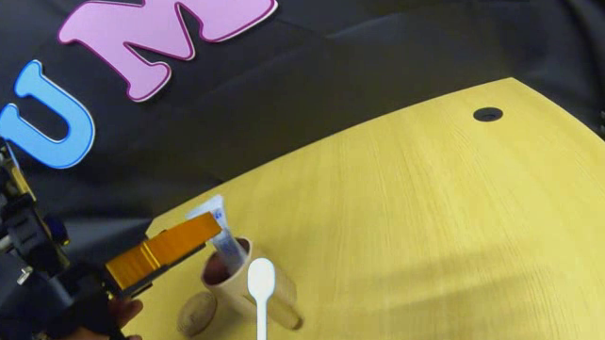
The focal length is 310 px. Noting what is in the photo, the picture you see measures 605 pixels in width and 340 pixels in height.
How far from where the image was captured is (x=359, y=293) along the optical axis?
0.304m

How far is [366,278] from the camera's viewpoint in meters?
0.318

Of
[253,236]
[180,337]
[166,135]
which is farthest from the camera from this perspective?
[166,135]

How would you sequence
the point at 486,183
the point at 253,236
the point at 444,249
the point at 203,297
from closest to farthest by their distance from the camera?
the point at 444,249 < the point at 486,183 < the point at 203,297 < the point at 253,236

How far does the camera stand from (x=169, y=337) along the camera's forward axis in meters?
0.393

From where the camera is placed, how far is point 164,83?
0.558 metres

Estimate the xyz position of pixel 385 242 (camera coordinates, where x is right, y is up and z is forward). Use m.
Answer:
(0.103, -0.094, 0.349)

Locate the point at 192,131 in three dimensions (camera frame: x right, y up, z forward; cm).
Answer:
(-23.9, 10.7, 65.2)

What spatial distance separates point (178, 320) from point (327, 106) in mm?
537

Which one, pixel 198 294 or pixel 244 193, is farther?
pixel 244 193

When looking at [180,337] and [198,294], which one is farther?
[198,294]

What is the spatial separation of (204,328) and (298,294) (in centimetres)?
16.7

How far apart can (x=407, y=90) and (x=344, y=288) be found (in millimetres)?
450

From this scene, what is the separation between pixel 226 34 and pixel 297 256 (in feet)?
1.474

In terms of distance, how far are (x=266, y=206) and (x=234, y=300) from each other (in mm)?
289

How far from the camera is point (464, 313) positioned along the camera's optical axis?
8.75 inches

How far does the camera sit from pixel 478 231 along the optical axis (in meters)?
0.291

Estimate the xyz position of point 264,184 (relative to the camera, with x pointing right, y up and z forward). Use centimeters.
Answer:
(-8.4, -3.5, 67.2)

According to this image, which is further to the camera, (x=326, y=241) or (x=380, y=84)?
(x=380, y=84)

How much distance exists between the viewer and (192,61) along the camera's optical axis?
53.1 centimetres

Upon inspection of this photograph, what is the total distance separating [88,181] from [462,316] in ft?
3.062

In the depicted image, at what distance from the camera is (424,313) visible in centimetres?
24.4

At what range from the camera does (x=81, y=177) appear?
2.356ft
